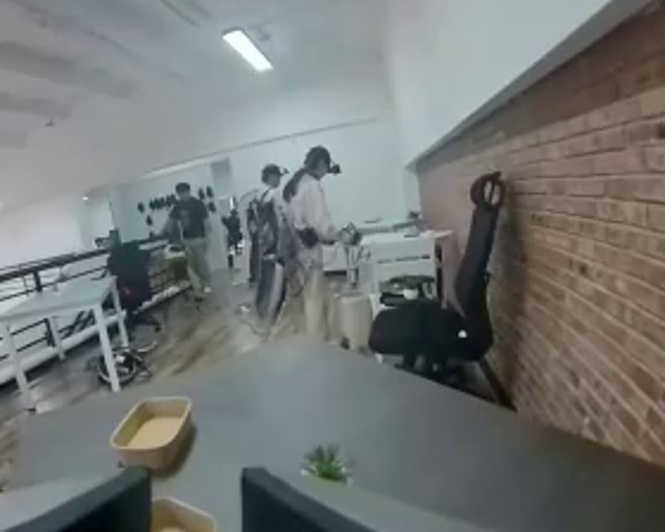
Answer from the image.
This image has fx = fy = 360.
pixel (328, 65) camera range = 476.6 centimetres
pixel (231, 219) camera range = 480.7 centimetres
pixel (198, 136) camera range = 466.8 centimetres
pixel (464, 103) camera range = 175.4 centimetres
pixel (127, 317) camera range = 346.3 centimetres
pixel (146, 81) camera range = 441.7 centimetres
